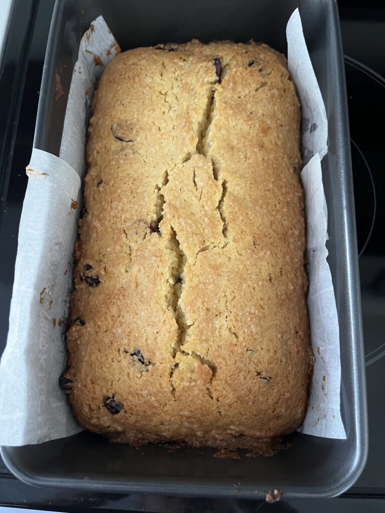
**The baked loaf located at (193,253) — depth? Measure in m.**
0.351 m.

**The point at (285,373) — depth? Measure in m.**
0.351 m.

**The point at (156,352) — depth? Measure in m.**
0.346 m.

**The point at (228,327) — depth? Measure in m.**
0.347 m.

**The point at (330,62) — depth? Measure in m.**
0.357 m.

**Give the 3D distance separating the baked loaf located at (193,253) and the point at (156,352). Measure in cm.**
5.2 cm.

